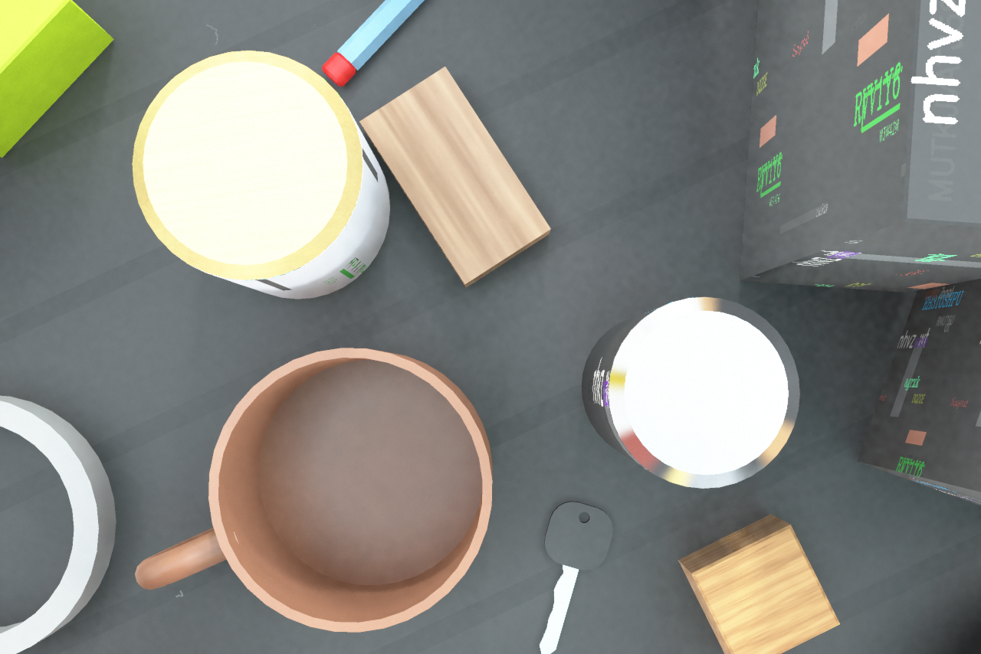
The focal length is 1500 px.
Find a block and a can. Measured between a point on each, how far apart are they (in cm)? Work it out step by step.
Block: at (455, 177), depth ≈ 52.5 cm
Can: at (693, 391), depth ≈ 41.0 cm
Gap in the image plane ≈ 9.8 cm
Depth gap = 52.5 - 41.0 = 11.5 cm
Distance = sqrt(gap in the image plane^2 + depth gap^2) = sqrt(9.8^2 + 11.5^2) = 15.1 cm
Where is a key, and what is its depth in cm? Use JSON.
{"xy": [573, 555], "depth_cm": 53.9}
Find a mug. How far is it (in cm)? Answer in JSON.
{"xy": [344, 492], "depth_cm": 53.9}
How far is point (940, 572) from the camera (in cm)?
54.2
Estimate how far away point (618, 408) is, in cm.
41.2
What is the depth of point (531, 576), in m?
0.542
